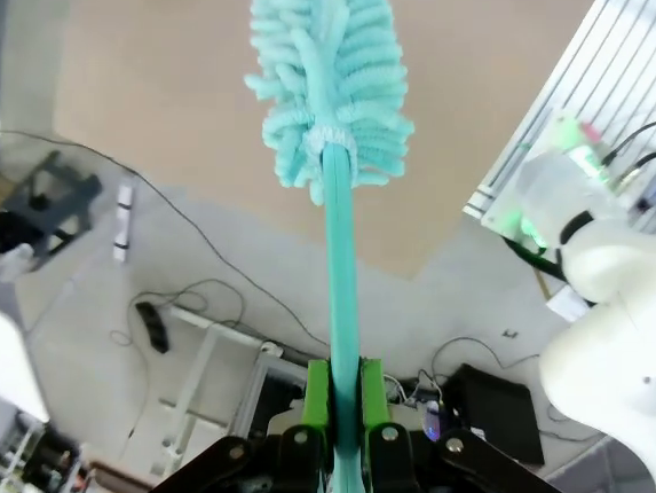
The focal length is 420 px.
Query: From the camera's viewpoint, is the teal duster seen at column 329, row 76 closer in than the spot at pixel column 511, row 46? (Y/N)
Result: Y
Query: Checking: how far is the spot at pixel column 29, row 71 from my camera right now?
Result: around 137 centimeters
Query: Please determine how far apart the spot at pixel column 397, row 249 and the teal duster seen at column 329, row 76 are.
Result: around 44 centimeters
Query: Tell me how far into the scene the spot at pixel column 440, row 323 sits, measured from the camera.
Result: around 178 centimeters
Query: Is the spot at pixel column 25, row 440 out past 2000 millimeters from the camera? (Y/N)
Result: Y
